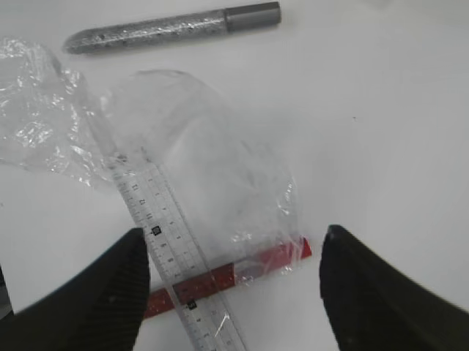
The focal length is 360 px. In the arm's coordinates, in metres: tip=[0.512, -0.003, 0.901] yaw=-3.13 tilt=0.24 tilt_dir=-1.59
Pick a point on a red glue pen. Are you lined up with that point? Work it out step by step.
Red glue pen: pixel (275, 257)
Spot straight below the gripper: (228, 168)
Offset right in the image ≈ 0.030 m
Offset up in the image ≈ -0.058 m
Image right, in the arm's axes = (cos(yaw), sin(yaw)) = (cos(-3.13), sin(-3.13)) = (-1.000, -0.012)
Image up, in the arm's axes = (-sin(yaw), cos(yaw)) = (0.012, -1.000)
Move = offset right · image right + offset up · image up = 0.030 · (-1.000, -0.012) + (-0.058) · (0.012, -1.000) = (-0.031, 0.058) m
Goal = tip + move = (0.512, -0.003) + (-0.031, 0.058) = (0.481, 0.055) m
Distance to move = √((-0.031)² + 0.058²) = 0.066 m
Lined up (within 0.02 m)? 0.066 ≥ 0.02, so no
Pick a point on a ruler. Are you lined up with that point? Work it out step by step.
Ruler: pixel (157, 219)
Spot straight below the gripper: (228, 168)
Offset right in the image ≈ -0.045 m
Offset up in the image ≈ -0.031 m
Image right, in the arm's axes = (cos(yaw), sin(yaw)) = (cos(-3.13), sin(-3.13)) = (-1.000, -0.012)
Image up, in the arm's axes = (-sin(yaw), cos(yaw)) = (0.012, -1.000)
Move = offset right · image right + offset up · image up = -0.045 · (-1.000, -0.012) + (-0.031) · (0.012, -1.000) = (0.045, 0.032) m
Goal = tip + move = (0.512, -0.003) + (0.045, 0.032) = (0.557, 0.029) m
Distance to move = √(0.045² + 0.032²) = 0.055 m
Lined up (within 0.02 m)? 0.055 ≥ 0.02, so no
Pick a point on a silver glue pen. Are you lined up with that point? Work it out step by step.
Silver glue pen: pixel (168, 30)
Spot straight below the gripper: (228, 168)
Offset right in the image ≈ -0.035 m
Offset up in the image ≈ 0.084 m
Image right, in the arm's axes = (cos(yaw), sin(yaw)) = (cos(-3.13), sin(-3.13)) = (-1.000, -0.012)
Image up, in the arm's axes = (-sin(yaw), cos(yaw)) = (0.012, -1.000)
Move = offset right · image right + offset up · image up = -0.035 · (-1.000, -0.012) + 0.084 · (0.012, -1.000) = (0.036, -0.084) m
Goal = tip + move = (0.512, -0.003) + (0.036, -0.084) = (0.548, -0.087) m
Distance to move = √(0.036² + (-0.084)²) = 0.091 m
Lined up (within 0.02 m)? 0.091 ≥ 0.02, so no
